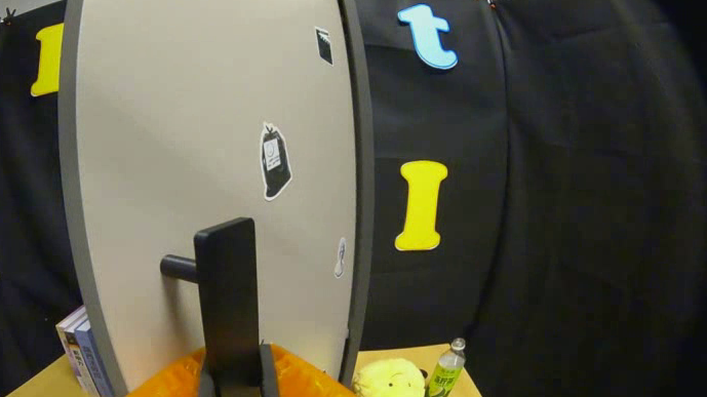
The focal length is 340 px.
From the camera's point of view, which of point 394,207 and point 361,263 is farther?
point 394,207

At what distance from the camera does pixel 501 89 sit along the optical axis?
1008 millimetres

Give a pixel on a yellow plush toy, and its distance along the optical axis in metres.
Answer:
[390,385], 0.619 metres

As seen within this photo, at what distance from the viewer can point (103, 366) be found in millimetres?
483

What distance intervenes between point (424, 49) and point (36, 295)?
5.020 feet

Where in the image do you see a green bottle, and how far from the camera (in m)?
(443, 373), 0.610 m

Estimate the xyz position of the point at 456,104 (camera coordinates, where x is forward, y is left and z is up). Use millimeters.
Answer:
(993, -341, 329)

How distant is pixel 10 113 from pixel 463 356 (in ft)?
4.751

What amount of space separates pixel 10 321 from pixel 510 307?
1.682 meters

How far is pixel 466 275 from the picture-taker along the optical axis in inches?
42.09

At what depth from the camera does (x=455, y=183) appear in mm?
1020

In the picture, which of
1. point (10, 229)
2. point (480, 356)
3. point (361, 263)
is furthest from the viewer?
point (480, 356)

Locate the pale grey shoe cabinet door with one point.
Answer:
[202, 135]

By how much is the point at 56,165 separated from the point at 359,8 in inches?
42.44

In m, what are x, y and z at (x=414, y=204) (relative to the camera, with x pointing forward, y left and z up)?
(1.007, -0.185, -0.020)

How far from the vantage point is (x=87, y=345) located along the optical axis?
45.8 centimetres

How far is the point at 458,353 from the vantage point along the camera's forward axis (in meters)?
0.613

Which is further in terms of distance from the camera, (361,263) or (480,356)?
(480,356)

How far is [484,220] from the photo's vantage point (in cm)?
105.0

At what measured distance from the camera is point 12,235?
2.029ft
